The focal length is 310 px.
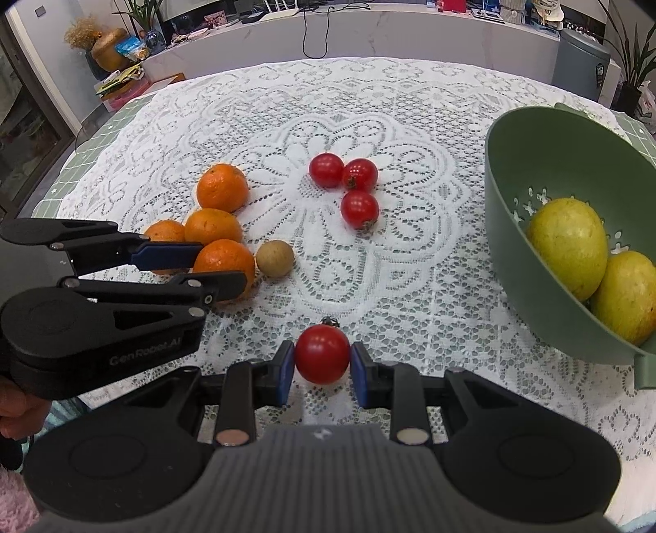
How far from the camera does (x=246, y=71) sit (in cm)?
46.4

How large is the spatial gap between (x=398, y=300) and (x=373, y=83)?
325 mm

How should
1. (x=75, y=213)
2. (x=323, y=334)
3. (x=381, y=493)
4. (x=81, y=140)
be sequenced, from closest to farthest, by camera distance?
1. (x=381, y=493)
2. (x=323, y=334)
3. (x=75, y=213)
4. (x=81, y=140)

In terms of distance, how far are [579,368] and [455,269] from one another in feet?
0.39

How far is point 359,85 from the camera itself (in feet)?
1.18

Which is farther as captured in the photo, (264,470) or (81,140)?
(81,140)

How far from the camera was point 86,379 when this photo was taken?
0.08 meters

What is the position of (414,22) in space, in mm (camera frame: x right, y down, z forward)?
(414, -1160, 992)

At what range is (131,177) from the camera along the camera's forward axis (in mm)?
346

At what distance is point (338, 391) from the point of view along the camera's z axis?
0.18 metres

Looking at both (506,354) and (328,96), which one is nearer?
(506,354)

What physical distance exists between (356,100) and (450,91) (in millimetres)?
130

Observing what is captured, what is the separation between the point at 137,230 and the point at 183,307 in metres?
0.23

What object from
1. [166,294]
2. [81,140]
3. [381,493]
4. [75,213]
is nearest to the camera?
[381,493]

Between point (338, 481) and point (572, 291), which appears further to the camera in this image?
point (572, 291)

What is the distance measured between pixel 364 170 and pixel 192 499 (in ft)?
0.77

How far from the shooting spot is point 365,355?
0.12 meters

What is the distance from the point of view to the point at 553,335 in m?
0.13

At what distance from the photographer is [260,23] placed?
45.13 inches

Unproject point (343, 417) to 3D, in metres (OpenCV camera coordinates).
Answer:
(0.012, 0.083, 0.168)

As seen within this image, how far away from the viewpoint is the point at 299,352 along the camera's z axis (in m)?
0.14

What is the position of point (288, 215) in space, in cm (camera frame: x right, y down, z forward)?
(-3.0, -5.1, 25.3)

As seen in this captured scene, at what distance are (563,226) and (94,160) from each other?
668 millimetres
